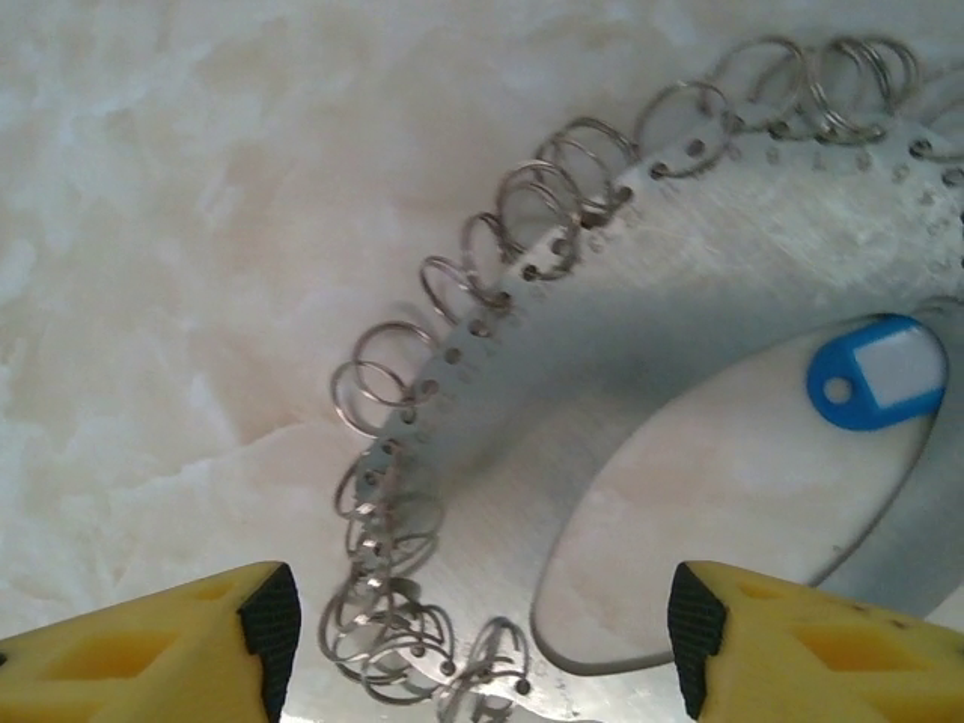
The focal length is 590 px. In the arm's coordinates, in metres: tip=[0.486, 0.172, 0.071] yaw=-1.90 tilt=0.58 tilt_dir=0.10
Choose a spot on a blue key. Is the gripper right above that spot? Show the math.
Blue key: pixel (874, 372)
Going straight down, the gripper lands at: (544, 523)
Error right in the picture ≈ 0.075 m
Error up in the picture ≈ 0.036 m
Picture right, in the arm's axes = (cos(yaw), sin(yaw)) = (cos(-1.90), sin(-1.90)) = (-0.323, -0.946)
Picture up, in the arm's axes = (-sin(yaw), cos(yaw)) = (0.946, -0.323)
Move = error right × picture right + error up × picture up = 0.075 × (-0.323, -0.946) + 0.036 × (0.946, -0.323) = (0.010, -0.083) m
New position = tip + move = (0.486, 0.172) + (0.010, -0.083) = (0.496, 0.089) m
Distance to move = √(0.010² + (-0.083)²) = 0.084 m
Lined up (within 0.02 m)? 0.084 ≥ 0.02, so no
